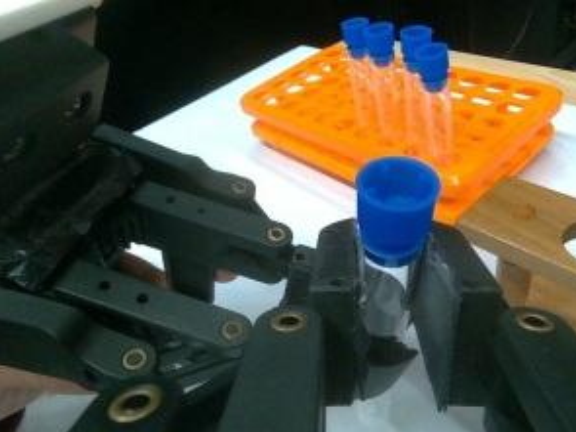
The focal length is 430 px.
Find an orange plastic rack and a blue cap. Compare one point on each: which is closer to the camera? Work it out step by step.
Orange plastic rack: at (301, 104), depth ≈ 35.0 cm
Blue cap: at (399, 182), depth ≈ 7.3 cm
Comparison: 7.3 < 35.0
Answer: blue cap
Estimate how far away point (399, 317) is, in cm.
9.3
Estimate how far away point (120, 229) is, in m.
0.131
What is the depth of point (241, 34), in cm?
112.2
